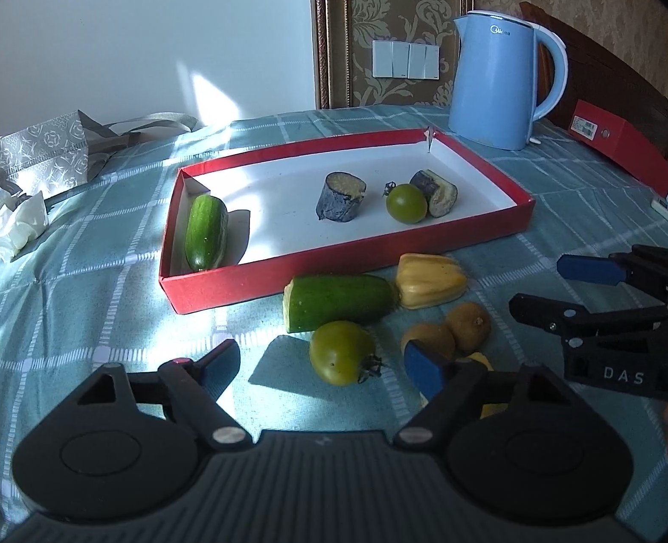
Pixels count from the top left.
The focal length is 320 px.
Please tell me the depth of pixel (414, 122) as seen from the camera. 50.1 cm
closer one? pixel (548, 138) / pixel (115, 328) Pixel (115, 328)
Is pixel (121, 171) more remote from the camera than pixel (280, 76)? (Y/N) N
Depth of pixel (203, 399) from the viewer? 7.3 cm
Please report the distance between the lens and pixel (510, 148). 44.4 cm
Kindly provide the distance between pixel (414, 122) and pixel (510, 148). 17.4 cm
